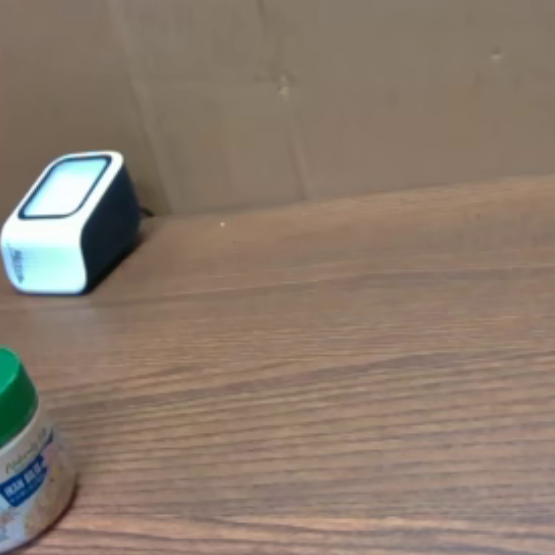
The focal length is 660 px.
<question>Hey, quick question: would the white barcode scanner be too wide for the gripper if the fingers open to 30 cm?</question>
<answer>No</answer>
<question>In the image, should the label move up or down to reach the white barcode scanner?</question>
<answer>Up</answer>
<question>Imagine the robot picked up the white barcode scanner and placed it at the label. Would it have moved the object closer to the camera or farther from the camera?</question>
<answer>Closer</answer>
